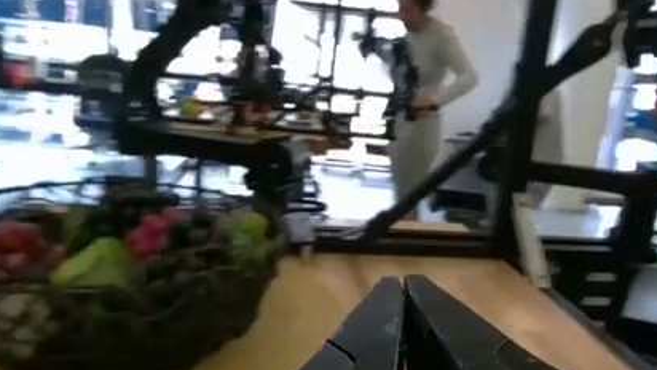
I'm trying to tell which is farther from the camera, the surface at (514, 232) or the surface at (235, 219).
The surface at (514, 232)
Please compute the straight-line distance between the surface at (144, 53) and the surface at (608, 149).
Approx. 155 inches
What distance separates the surface at (530, 91) from the surface at (514, 232)?
Approx. 8 inches
What depth would a depth sensor at the camera report for the surface at (530, 91)?
Approx. 29 inches
Which of these two is further from the camera: the surface at (608, 149), the surface at (144, 53)?
The surface at (608, 149)
What is the depth value of the surface at (21, 37)?
Approx. 152 inches
If I'm looking through this camera, how far away is the surface at (225, 150)?
Approx. 30 inches
